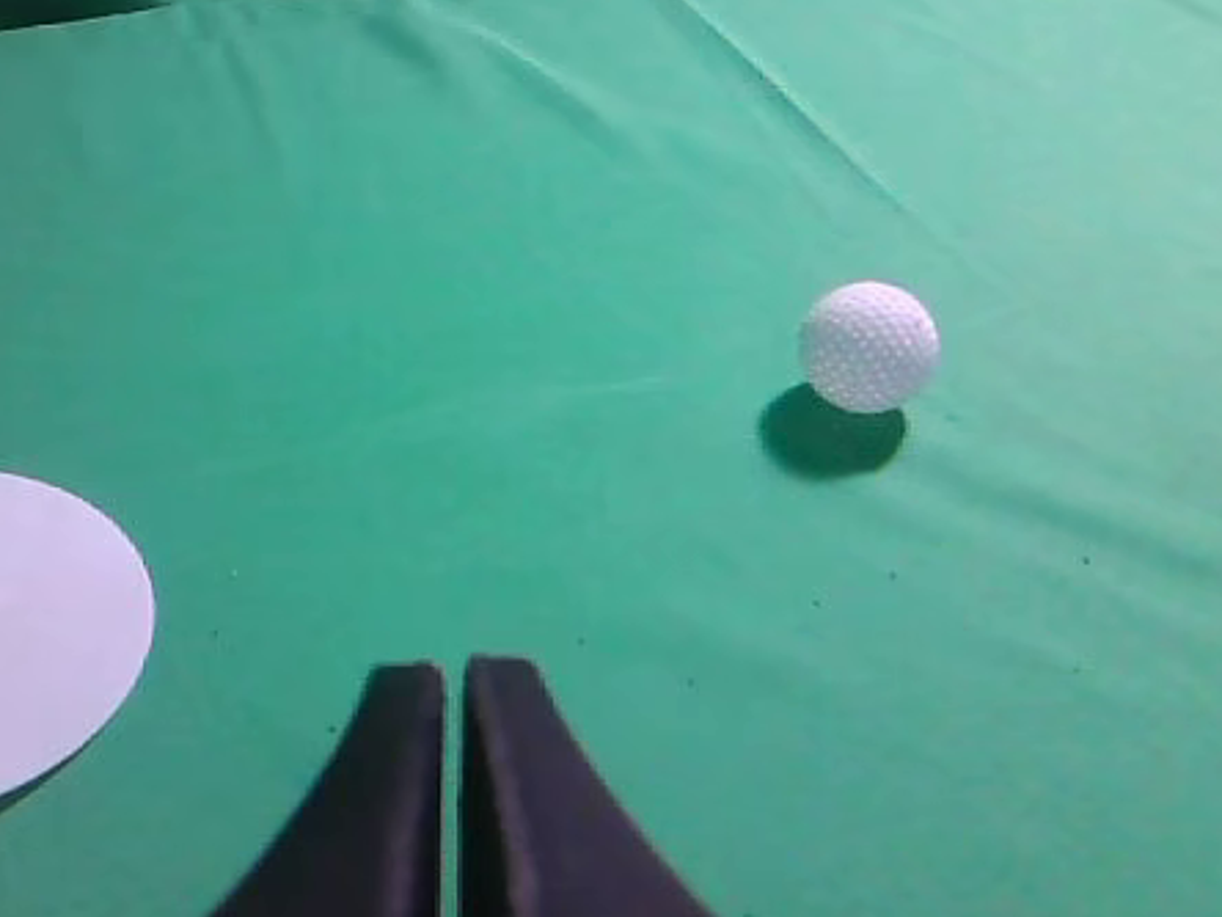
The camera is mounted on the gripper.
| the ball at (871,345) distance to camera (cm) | 39.4 |
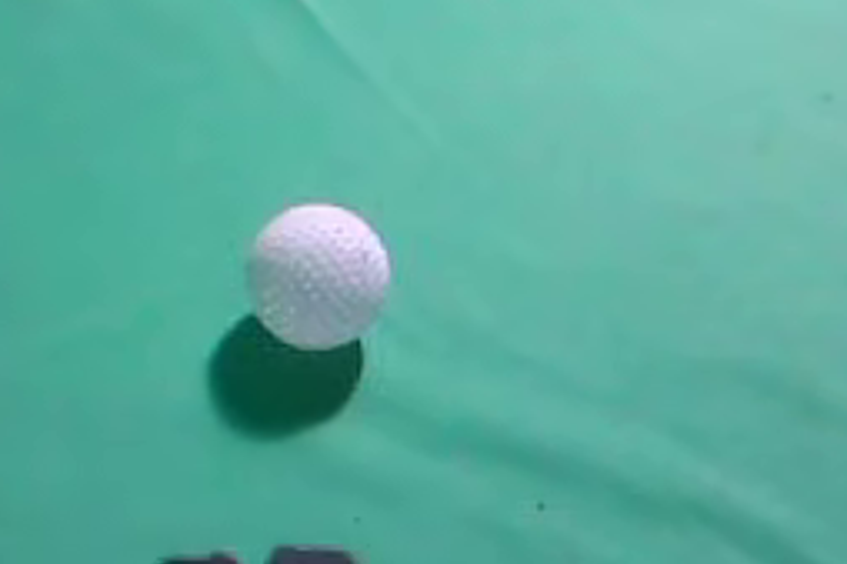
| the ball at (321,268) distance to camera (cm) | 43.4 |
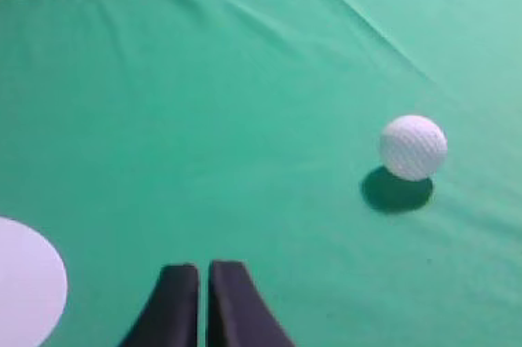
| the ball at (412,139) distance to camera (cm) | 40.6 |
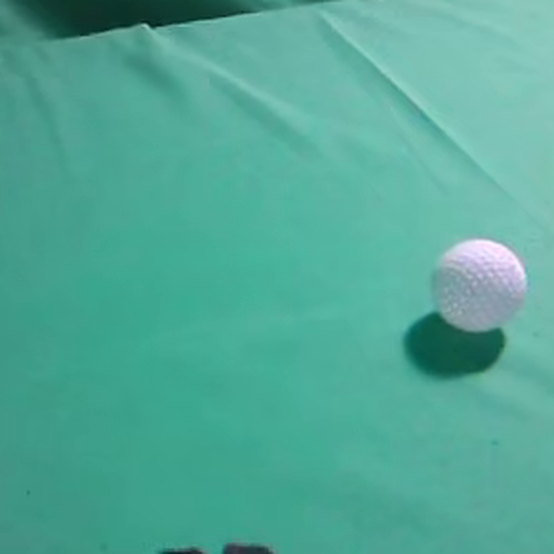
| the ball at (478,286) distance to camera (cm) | 39.2 |
